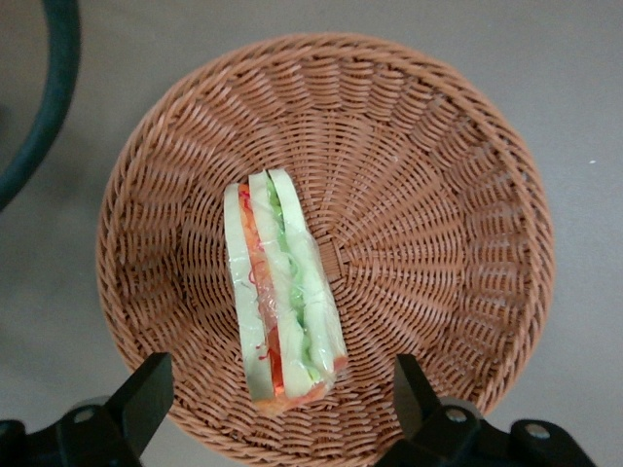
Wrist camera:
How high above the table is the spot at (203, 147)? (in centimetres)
2.3 cm
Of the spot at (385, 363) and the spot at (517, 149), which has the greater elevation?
the spot at (517, 149)
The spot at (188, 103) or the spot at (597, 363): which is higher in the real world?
the spot at (188, 103)
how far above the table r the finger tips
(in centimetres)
13.6 cm
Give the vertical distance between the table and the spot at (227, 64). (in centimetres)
5.3 cm
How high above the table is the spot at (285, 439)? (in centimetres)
4.3 cm
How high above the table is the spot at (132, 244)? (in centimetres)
4.2 cm
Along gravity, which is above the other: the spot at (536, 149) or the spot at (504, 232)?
the spot at (504, 232)
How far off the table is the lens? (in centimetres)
29.0 cm
